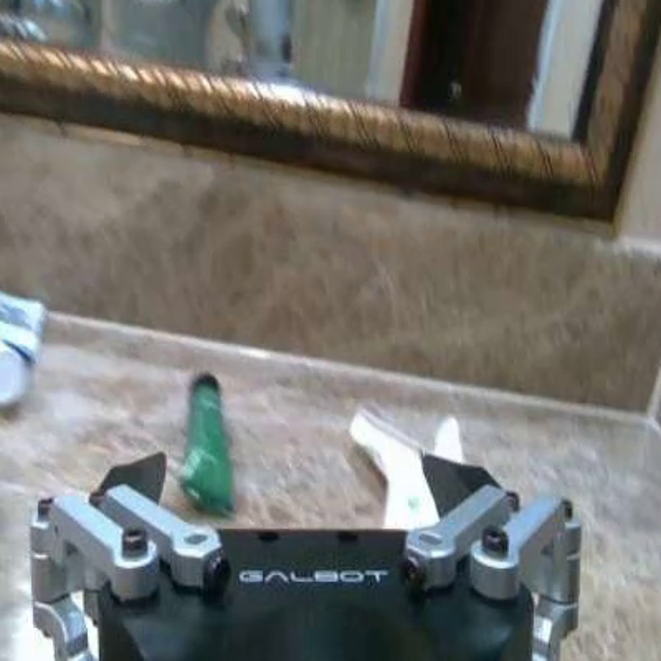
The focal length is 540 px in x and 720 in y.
What's the end-to-end length of the green tube? Report lengths in cm.
Answer: 9.4 cm
How far should the jaws open to grab the green tube? Report lengths in cm.
Answer: 3.0 cm
